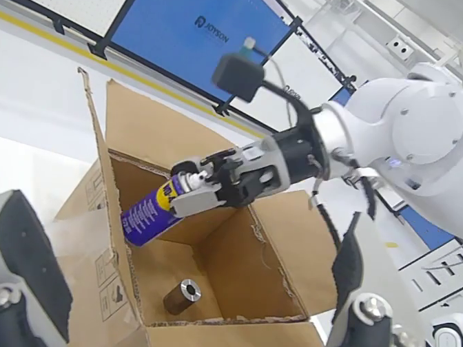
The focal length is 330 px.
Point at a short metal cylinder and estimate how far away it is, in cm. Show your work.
Position in the image: (185, 293)
Endpoints: (166, 311), (196, 284)
Span in pixels = √((196 − 166)² + (311 − 284)²) = 40 px
Actual span ≈ 6.5 cm
Distance from the camera = focal length × actual span / span in pixels = 330 × 6.5 / 40 = 53.6 cm
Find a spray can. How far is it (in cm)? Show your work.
Position in the image: (145, 220)
Endpoints: (153, 191), (176, 222)
Span in pixels = √((176 − 153)² + (222 − 191)²) = 39 px
Actual span ≈ 4.4 cm
Distance from the camera = focal length × actual span / span in pixels = 330 × 4.4 / 39 = 37.2 cm
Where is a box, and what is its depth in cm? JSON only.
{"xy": [258, 263], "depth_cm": 56.2}
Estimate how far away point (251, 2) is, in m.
2.609
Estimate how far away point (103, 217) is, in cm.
37.8
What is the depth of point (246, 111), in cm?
364.2
